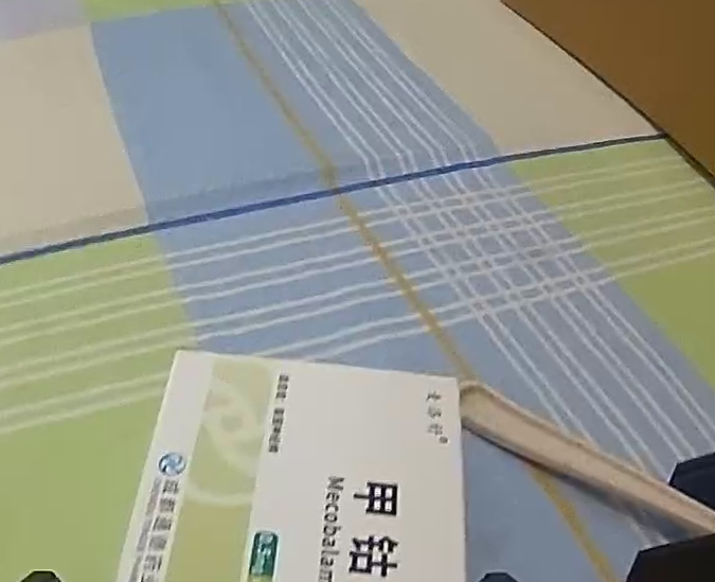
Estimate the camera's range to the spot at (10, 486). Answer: It's roughly 18.4 cm from the lens.
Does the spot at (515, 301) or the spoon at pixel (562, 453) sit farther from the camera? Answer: The spot at (515, 301) is farther.
